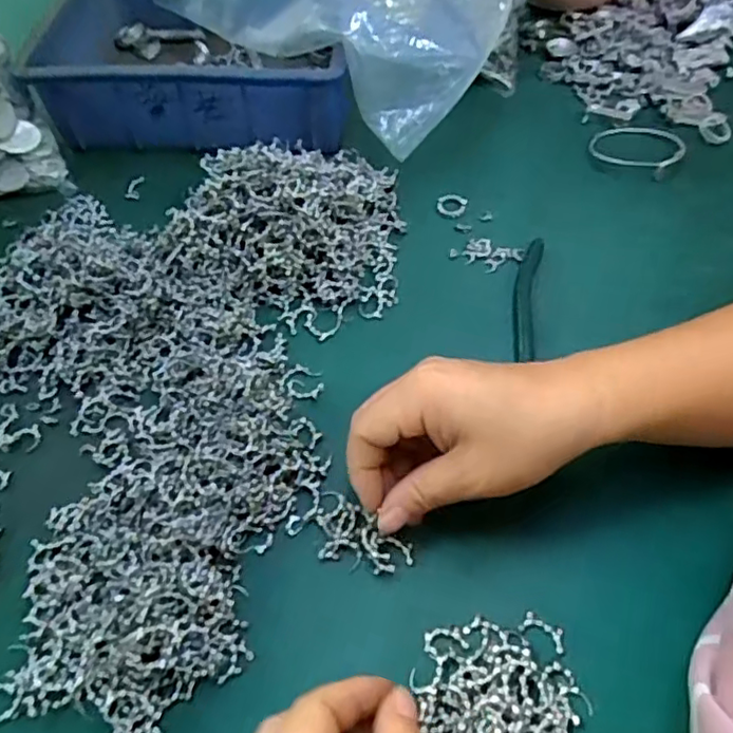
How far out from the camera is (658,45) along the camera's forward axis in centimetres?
52.4

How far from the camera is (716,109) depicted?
1.603 ft

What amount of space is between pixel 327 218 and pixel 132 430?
0.585ft

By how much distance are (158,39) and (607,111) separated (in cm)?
39.6

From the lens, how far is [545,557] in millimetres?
319

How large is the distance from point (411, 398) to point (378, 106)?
0.253 meters

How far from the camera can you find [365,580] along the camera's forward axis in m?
0.315

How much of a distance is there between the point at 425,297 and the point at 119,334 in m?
0.194

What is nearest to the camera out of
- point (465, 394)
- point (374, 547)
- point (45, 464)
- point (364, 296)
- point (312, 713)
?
point (312, 713)

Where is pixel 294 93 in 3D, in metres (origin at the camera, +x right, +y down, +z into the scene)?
(-0.051, -0.191, 0.445)

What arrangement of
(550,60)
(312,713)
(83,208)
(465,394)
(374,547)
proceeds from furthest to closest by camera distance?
1. (550,60)
2. (83,208)
3. (374,547)
4. (465,394)
5. (312,713)

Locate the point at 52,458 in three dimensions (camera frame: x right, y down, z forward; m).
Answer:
(-0.178, 0.052, 0.360)

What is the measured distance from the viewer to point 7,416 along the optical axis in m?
0.375

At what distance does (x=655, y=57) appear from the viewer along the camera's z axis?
521mm

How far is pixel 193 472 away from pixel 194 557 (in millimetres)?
43

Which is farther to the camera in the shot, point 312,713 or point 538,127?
point 538,127

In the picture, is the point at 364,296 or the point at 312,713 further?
the point at 364,296

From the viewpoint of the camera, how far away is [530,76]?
52.7 centimetres

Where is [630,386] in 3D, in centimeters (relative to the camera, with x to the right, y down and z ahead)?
(11.5, 0.9, 27.8)

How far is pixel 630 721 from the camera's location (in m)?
0.278

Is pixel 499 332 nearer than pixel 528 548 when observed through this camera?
No

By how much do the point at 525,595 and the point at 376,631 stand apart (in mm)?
74

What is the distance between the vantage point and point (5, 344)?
394 mm
